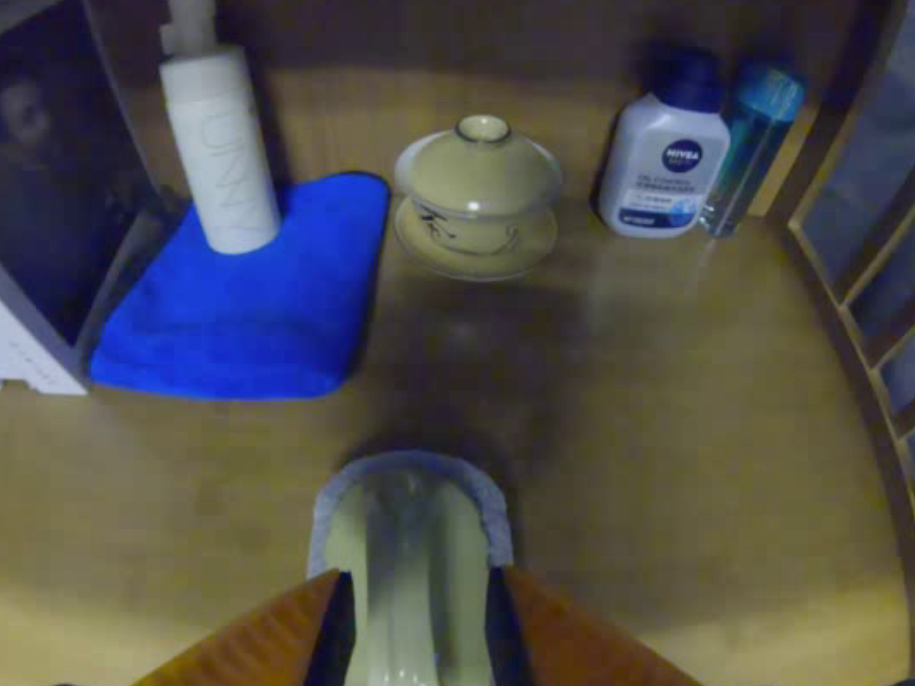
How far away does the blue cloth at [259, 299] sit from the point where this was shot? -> 25.3 cm
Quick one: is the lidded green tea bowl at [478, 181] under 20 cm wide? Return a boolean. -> true
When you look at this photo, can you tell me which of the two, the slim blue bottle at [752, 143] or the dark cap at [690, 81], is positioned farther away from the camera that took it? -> the slim blue bottle
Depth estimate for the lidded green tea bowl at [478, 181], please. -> 23.5 cm
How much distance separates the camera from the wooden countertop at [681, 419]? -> 23.5 cm
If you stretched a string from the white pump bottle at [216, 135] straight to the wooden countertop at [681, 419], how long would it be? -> 26.7 cm
